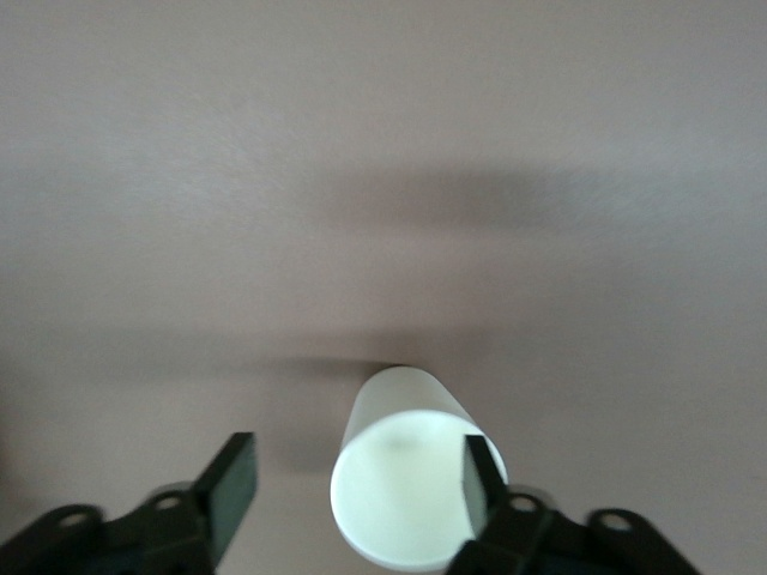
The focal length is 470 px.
**Question:** What forward distance along the gripper's axis separates the fingertips from the cup at pixel (408,401)? Reply in plain English.
**Answer:** The forward offset of the cup at pixel (408,401) from the gripper's fingertips along the gripper's axis is 0.05 metres.

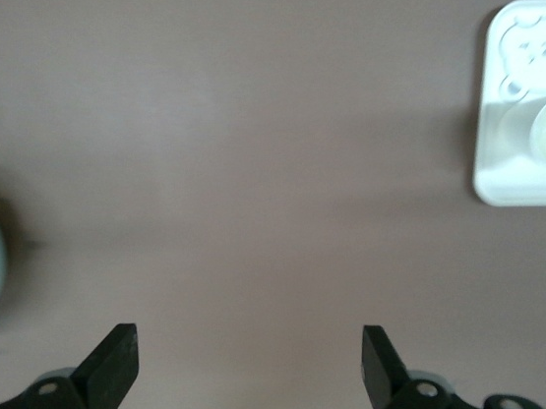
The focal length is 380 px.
**Question:** What forward distance along the gripper's axis separates the fingertips from the tray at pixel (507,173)? Reply in plain English.
**Answer:** The forward offset of the tray from the gripper's fingertips along the gripper's axis is 0.28 metres.

